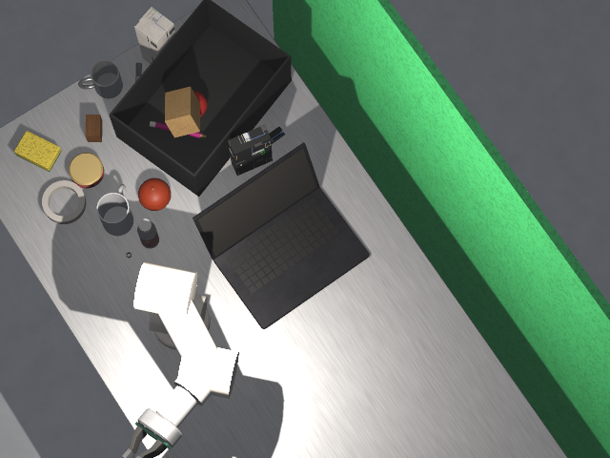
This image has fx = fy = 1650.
Q: Could you check if the box at (153, 33) is closer to the camera than 20 feet? (yes/no)
A: Yes
Q: Could you estimate how far the sponge at (37, 151) is from the camera? In feet, please. Answer in a sentence.
A: The sponge at (37, 151) is at a depth of 13.4 feet.
Q: dist the mug at (104, 79) to the box at (153, 33)? In feet, please. Answer in a sentence.
A: The Euclidean distance from the mug at (104, 79) to the box at (153, 33) measures 0.8 feet.
Q: Range to the mug at (104, 79)? In feet, please. Answer in a sentence.
A: Seen from the camera, the mug at (104, 79) lies at a depth of 13.6 feet.
Q: Pick the farther one: the surface at (291, 280) or the surface at (597, 135). Answer in a sentence.
A: Between the surface at (291, 280) and the surface at (597, 135), the one lying at greater depth is the surface at (597, 135).
Q: Straight-line distance, the surface at (260, 113) to the sponge at (37, 151)? In feet, please. Answer in a sentence.
A: The distance of the surface at (260, 113) from the sponge at (37, 151) is about 1.8 feet.
Q: closer to camera: the surface at (137, 1) or the surface at (156, 322)? Answer in a sentence.
A: In the depth comparison of the surface at (137, 1) and the surface at (156, 322), the closer one is the surface at (156, 322).
